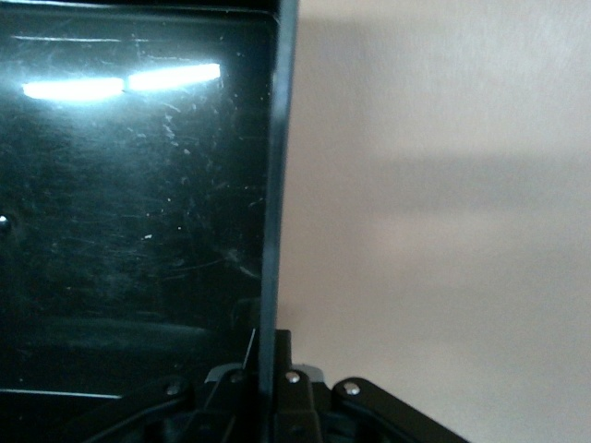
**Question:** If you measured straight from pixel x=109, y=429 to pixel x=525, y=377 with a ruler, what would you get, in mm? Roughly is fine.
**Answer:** 227

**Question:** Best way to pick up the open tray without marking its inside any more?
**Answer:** Pinch it by the rim.

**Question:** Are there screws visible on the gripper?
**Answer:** Yes, a few.

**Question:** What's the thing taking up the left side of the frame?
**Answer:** It's a shiny black plastic tray or bin with a raised edge.

